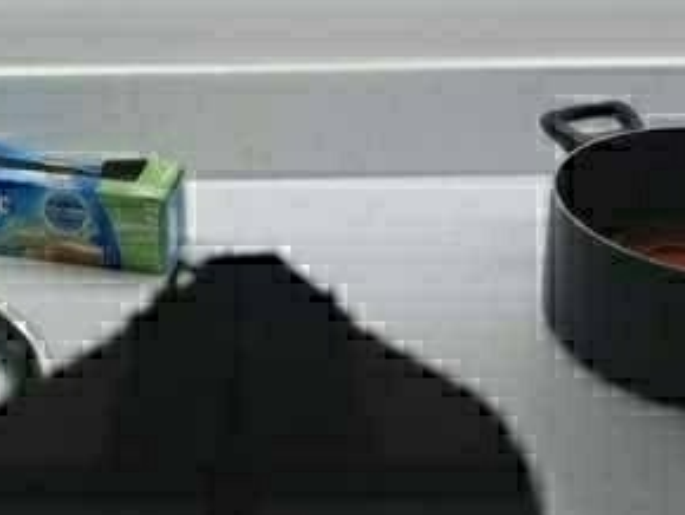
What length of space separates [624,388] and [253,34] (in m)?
0.411

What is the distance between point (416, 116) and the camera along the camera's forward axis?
119.8 cm

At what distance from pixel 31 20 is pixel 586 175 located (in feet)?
1.418

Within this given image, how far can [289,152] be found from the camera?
1200mm

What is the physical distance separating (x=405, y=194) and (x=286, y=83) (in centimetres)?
12.6

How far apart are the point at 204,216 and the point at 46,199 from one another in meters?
0.137

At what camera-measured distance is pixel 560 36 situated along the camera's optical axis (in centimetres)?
119.5

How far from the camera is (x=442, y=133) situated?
3.961ft

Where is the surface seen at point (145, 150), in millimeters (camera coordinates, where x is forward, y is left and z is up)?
(1184, 154, 84)

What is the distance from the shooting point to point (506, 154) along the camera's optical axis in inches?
48.12

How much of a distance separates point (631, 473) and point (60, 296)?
40.5cm

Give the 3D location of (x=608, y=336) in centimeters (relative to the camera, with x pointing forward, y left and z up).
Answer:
(94.8, -16.5, -4.9)

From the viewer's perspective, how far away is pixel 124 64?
45.79 inches

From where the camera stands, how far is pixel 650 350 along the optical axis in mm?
930

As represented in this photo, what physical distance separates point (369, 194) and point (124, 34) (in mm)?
227

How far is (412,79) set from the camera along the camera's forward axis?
1181mm

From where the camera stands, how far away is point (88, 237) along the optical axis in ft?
3.497

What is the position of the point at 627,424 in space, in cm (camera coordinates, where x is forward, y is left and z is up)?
(92.1, -17.1, -10.1)
